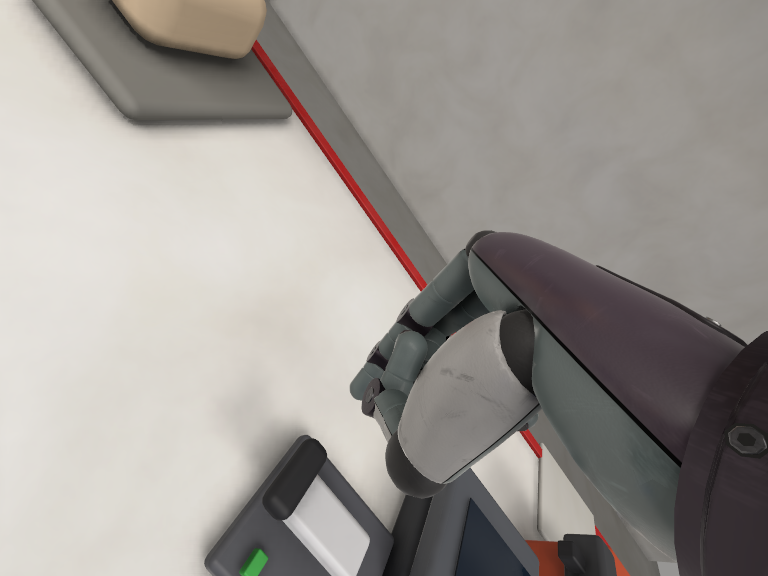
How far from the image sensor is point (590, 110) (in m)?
2.009

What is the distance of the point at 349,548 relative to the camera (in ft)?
1.112

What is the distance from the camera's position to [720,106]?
5.818ft

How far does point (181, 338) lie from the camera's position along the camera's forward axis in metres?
0.388

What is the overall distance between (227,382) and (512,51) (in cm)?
253.7

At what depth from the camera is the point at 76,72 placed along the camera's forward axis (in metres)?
0.431

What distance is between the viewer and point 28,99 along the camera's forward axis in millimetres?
377

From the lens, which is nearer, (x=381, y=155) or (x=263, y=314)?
(x=263, y=314)

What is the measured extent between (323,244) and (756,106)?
2562 mm

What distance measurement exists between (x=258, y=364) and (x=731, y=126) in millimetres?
2725

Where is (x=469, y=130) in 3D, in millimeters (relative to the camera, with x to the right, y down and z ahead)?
(631, -1162, 2338)

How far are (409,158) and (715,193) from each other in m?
1.997

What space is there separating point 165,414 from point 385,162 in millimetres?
2663

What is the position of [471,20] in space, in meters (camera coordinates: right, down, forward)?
(0.568, -1.738, 2.058)

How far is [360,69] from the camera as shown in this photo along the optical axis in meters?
2.464

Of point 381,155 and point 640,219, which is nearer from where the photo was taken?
point 640,219

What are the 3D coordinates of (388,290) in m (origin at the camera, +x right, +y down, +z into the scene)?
(0.010, 0.006, 0.739)

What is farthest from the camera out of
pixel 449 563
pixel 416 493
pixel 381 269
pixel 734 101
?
pixel 734 101

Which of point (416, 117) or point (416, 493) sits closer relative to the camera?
point (416, 493)

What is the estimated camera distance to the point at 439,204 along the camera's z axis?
2.670 meters

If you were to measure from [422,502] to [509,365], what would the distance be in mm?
513

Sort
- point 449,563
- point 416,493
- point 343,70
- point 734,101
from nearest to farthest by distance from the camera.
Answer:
point 416,493 < point 449,563 < point 734,101 < point 343,70

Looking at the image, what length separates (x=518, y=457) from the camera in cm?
84.6
